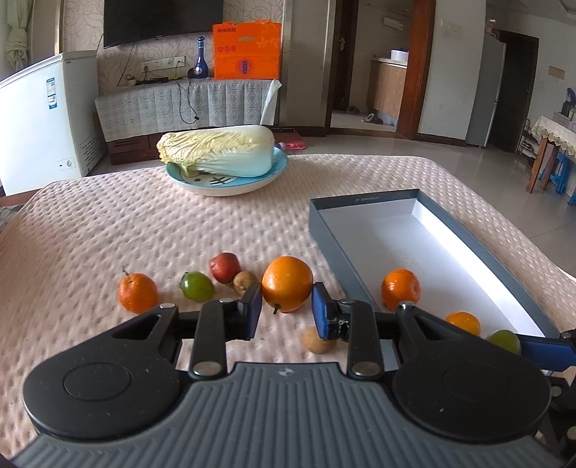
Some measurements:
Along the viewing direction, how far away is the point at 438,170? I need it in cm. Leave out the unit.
54.4

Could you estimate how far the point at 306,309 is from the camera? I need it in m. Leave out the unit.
0.237

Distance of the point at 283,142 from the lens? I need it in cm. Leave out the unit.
181.6

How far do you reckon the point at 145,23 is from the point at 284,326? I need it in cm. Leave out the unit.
211.8

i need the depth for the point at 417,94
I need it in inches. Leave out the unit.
84.7

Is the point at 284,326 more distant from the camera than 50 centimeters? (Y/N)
N

